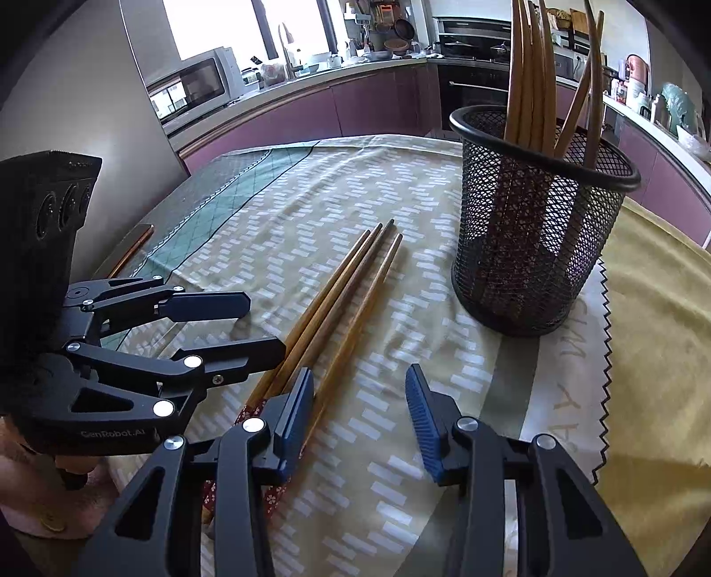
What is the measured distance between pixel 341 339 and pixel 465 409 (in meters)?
0.075

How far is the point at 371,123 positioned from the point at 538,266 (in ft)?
4.918

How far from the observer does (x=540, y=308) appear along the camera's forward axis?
0.112 metres

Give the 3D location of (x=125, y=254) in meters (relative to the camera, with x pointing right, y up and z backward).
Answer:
(-0.325, 0.075, -0.274)

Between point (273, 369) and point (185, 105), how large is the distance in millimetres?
1011

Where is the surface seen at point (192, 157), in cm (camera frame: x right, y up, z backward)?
(-44.7, 40.8, -55.8)

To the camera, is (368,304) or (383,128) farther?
(383,128)

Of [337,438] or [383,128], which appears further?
[383,128]

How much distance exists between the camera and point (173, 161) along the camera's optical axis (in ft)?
1.498

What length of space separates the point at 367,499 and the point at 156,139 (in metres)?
0.702

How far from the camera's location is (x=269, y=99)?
0.674 meters

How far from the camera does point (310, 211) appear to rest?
0.235 m

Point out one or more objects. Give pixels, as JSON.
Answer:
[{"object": "yellow cloth", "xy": [658, 337]}, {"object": "black mesh cup", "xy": [533, 231]}]

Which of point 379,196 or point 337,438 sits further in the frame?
point 379,196

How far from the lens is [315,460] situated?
111 mm

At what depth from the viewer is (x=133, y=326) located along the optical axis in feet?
0.405

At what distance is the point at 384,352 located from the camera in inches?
5.51

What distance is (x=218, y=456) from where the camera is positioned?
0.208ft
